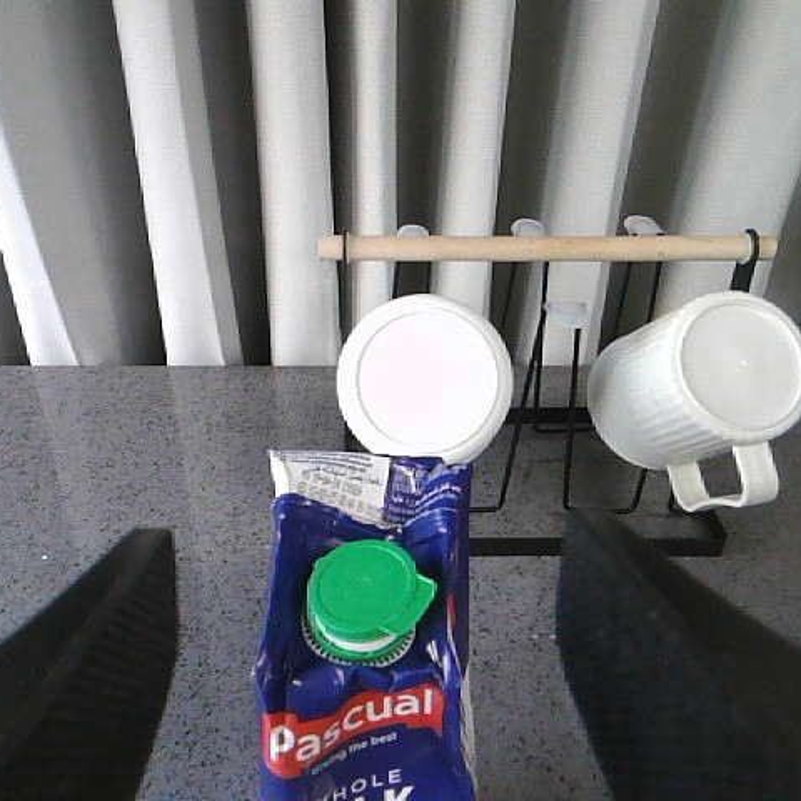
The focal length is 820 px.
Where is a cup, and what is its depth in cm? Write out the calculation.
Location: (713, 379)
Endpoints: (664, 315), (762, 503)
Size in pixels = sqrt((762 - 664)**2 + (503 - 315)**2) = 212 px
Actual size ~ 10.1 cm
Depth = focal length * actual size / size in pixels = 820 * 10.1 / 212 = 39.1 cm
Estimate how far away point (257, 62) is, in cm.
51.5
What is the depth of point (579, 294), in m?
0.612
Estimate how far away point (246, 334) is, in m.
0.653
